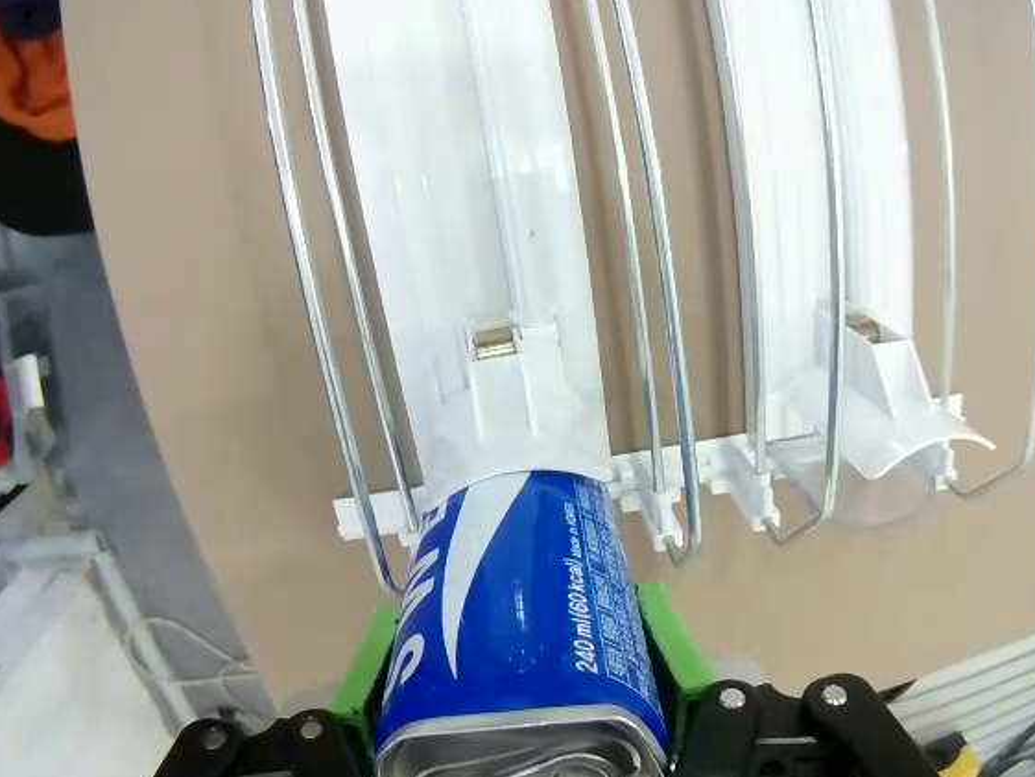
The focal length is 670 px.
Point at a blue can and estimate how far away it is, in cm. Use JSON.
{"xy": [523, 656], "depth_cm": 10.1}
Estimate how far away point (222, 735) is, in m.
0.097
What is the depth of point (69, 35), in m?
0.163
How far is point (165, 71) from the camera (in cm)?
17.3
